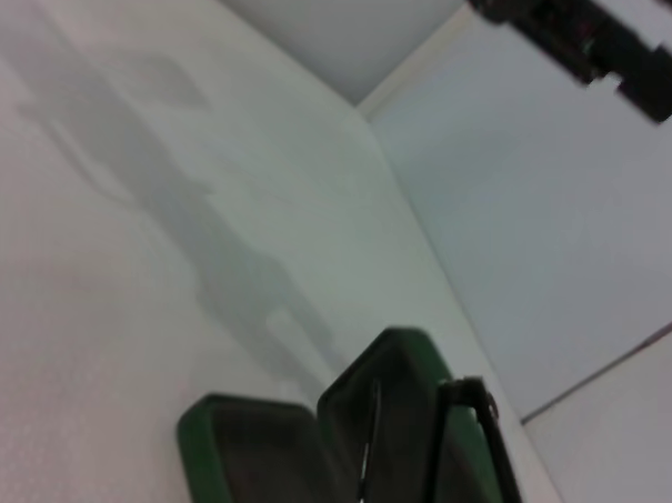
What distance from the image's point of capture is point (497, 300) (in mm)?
514

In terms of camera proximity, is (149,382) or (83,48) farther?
(83,48)

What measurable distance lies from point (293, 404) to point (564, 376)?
0.842ft

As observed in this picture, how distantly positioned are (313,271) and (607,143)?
256 millimetres

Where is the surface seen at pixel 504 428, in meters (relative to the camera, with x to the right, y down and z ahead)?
(0.112, 0.117, 0.447)

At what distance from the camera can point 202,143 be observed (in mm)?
378

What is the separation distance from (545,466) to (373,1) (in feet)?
1.374

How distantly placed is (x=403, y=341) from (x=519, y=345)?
10.93 inches

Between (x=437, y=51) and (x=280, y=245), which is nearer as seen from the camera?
(x=280, y=245)

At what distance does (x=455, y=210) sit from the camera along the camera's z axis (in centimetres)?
56.8

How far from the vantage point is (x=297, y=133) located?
509mm

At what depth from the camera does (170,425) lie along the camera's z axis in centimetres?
22.7

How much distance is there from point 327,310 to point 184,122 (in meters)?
0.132

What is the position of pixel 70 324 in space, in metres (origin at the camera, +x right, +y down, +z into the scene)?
(-0.086, 0.024, 0.222)

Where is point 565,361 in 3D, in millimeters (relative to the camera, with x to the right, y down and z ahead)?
(158, 76, 463)

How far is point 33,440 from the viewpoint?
0.187 meters

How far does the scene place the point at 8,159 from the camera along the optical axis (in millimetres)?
250

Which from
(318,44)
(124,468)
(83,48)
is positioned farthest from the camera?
(318,44)

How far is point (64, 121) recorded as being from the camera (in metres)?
0.293

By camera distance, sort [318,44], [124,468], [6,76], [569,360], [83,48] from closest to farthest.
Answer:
[124,468]
[6,76]
[83,48]
[569,360]
[318,44]

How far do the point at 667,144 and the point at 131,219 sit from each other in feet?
1.202

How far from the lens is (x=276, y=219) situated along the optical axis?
386 mm

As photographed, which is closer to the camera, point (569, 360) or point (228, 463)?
point (228, 463)
